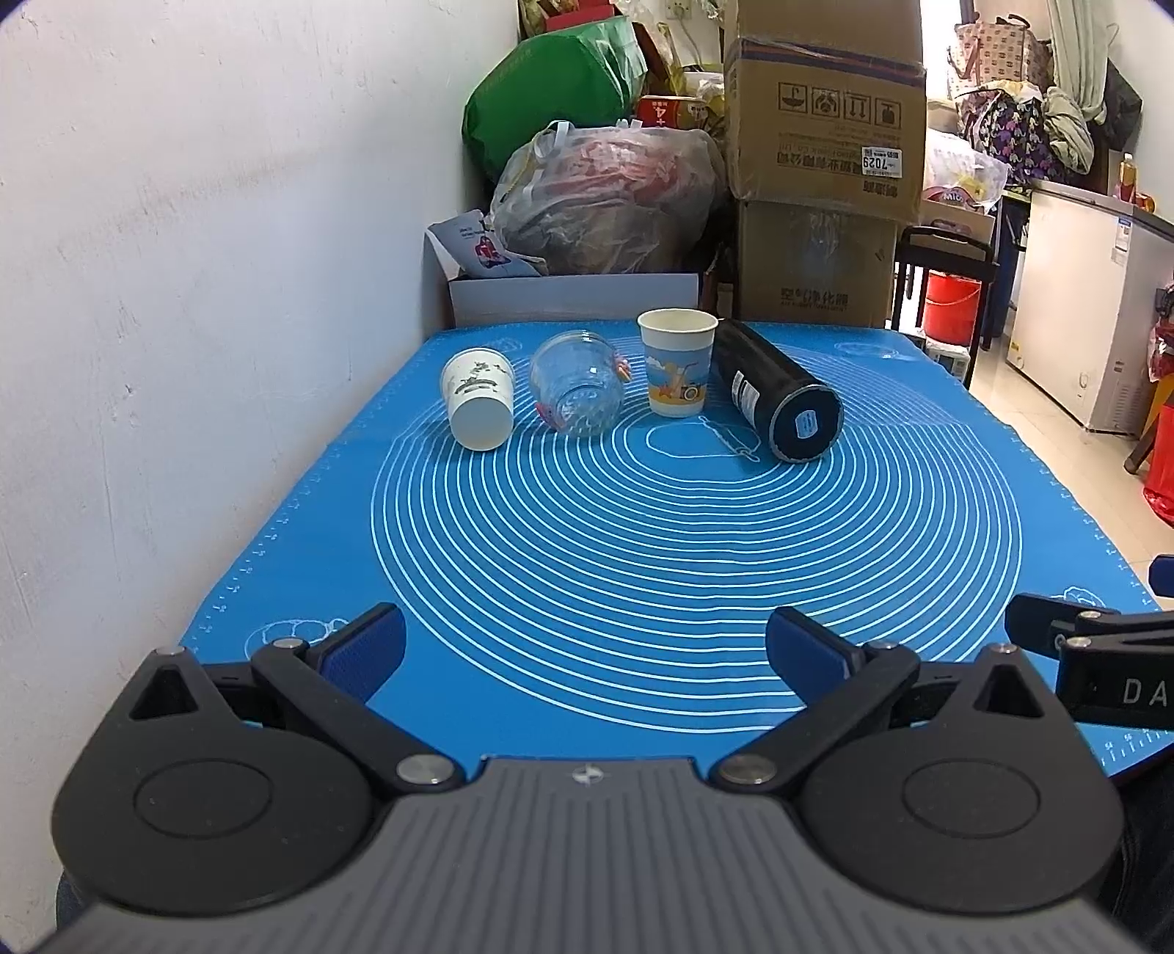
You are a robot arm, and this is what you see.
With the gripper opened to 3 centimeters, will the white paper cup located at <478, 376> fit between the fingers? No
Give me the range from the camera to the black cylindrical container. 38.1 centimeters
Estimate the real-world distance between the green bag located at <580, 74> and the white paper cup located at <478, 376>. 60.0 centimeters
